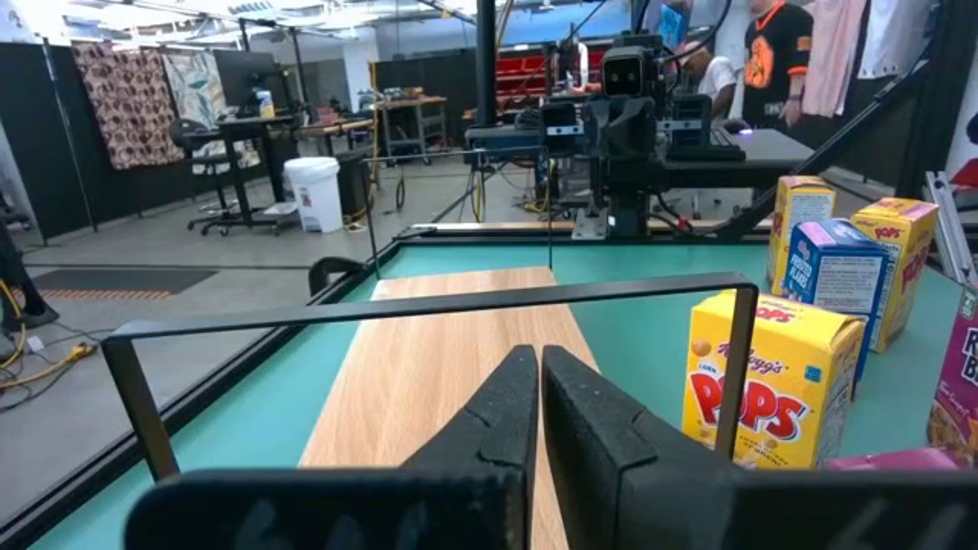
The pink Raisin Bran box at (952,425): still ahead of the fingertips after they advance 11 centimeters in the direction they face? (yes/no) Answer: Yes
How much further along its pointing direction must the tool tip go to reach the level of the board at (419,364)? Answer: Roughly 23.5 centimeters ahead of the tips.
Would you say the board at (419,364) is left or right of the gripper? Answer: That's left.
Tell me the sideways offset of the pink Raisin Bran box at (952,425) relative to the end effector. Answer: 25.1 centimeters to the right, roughly.
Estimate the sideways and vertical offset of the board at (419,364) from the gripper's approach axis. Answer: It's 6.8 centimeters to the left and 13.3 centimeters down.
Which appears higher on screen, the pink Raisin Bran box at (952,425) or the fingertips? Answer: The fingertips are higher in the photo.
